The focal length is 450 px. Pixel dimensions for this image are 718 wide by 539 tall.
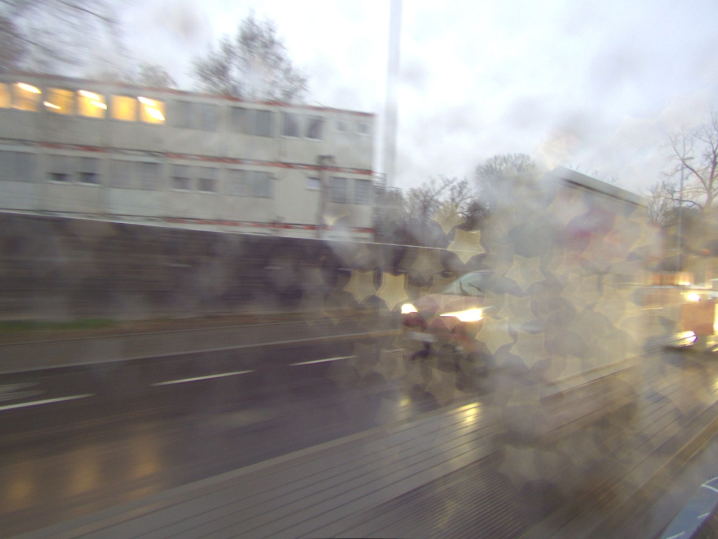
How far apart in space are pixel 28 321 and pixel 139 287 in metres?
2.06

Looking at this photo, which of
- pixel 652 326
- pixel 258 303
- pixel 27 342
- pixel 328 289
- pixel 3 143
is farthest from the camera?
pixel 3 143

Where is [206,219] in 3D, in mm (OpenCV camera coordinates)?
(-7018, -2226, 20480)

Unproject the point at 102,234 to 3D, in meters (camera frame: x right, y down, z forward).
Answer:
(-5.37, -0.71, 9.33)

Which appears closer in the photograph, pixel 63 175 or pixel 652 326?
pixel 652 326

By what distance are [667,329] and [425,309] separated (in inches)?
130

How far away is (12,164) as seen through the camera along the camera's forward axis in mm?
18553

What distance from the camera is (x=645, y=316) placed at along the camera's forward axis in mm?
5806

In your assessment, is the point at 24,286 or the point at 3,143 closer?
the point at 24,286

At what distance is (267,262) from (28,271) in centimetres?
515

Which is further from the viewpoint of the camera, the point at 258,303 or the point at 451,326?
the point at 258,303

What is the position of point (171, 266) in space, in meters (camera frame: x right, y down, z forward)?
(-4.35, -0.07, 10.30)

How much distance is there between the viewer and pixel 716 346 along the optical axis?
7.69m

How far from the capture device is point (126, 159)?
64.3 ft

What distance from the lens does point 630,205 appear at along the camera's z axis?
5.54 m

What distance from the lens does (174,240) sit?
406 inches

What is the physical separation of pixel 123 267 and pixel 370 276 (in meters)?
7.21

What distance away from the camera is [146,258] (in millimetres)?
9931

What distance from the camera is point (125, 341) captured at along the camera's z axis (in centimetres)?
783

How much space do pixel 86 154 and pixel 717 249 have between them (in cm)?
2169

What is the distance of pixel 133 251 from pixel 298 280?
171 inches

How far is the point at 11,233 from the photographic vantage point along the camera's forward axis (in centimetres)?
834

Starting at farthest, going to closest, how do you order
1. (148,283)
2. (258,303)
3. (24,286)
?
1. (258,303)
2. (148,283)
3. (24,286)
